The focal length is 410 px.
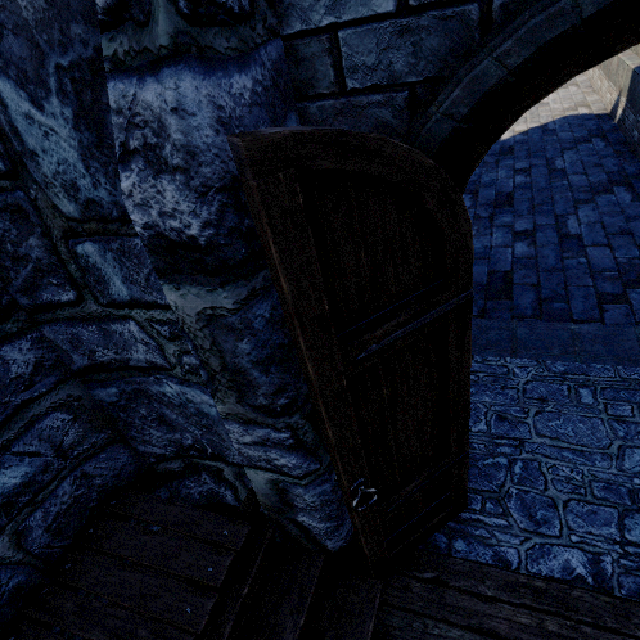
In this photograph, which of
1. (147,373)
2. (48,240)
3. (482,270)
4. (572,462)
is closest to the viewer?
(48,240)

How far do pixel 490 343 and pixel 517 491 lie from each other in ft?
5.16

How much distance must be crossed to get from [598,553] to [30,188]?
3.55 meters

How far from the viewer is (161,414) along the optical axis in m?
2.64

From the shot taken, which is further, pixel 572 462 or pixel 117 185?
pixel 572 462

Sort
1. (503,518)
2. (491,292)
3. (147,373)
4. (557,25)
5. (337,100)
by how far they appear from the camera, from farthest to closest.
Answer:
(491,292), (503,518), (147,373), (337,100), (557,25)

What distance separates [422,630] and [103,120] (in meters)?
2.90

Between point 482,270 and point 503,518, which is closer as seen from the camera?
point 503,518

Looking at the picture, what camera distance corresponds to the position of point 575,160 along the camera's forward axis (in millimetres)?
7365

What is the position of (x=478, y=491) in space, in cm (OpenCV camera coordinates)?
(114, 123, 286)

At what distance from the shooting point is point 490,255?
5.40 meters

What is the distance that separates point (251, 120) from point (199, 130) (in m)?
0.22

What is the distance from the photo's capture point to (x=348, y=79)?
4.76ft

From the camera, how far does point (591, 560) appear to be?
93.0 inches

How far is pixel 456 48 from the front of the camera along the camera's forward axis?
129 cm

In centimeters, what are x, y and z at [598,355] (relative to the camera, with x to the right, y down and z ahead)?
(252, 32, 359)

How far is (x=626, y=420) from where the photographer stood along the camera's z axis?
9.94ft

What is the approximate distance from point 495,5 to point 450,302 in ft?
3.17

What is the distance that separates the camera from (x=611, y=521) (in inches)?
98.8

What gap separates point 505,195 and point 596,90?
22.4ft

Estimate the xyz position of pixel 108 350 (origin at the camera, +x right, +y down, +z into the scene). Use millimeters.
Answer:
(-1161, 172, 2329)

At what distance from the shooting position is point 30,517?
7.65 ft

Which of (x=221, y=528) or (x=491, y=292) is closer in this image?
(x=221, y=528)
